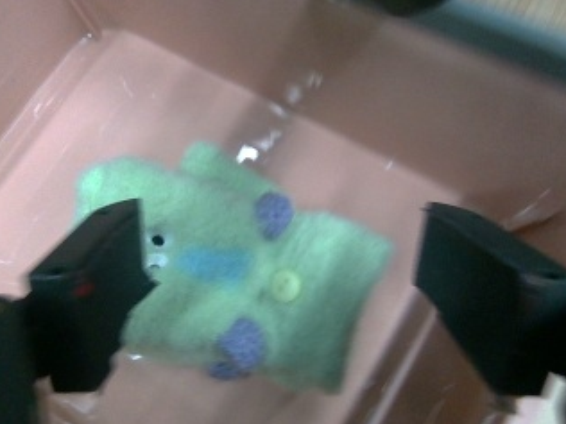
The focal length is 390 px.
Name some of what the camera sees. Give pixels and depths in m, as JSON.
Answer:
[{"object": "pink bin", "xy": [0, 115], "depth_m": 0.196}, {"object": "green glove", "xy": [242, 267], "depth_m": 0.137}]

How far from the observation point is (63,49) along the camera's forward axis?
20.9 centimetres

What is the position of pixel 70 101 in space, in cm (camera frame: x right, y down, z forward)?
(-11.9, -6.3, 20.7)

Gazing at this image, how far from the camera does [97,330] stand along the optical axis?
7.0 centimetres

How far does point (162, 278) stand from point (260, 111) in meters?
0.103

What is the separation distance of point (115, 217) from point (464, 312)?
0.253ft

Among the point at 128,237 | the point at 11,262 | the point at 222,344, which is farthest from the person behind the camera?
the point at 11,262

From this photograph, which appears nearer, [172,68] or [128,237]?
[128,237]

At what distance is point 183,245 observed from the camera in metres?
0.136

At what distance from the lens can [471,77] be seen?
0.120 m

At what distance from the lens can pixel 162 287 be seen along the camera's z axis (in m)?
0.133

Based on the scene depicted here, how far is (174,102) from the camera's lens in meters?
0.203

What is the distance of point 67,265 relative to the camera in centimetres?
6.4

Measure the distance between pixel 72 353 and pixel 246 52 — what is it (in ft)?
0.486

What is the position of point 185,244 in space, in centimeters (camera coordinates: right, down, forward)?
(-3.5, 1.1, 13.6)

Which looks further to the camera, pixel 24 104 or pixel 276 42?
pixel 24 104

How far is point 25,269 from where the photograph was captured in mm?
183

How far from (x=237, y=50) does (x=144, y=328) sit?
12.7 centimetres
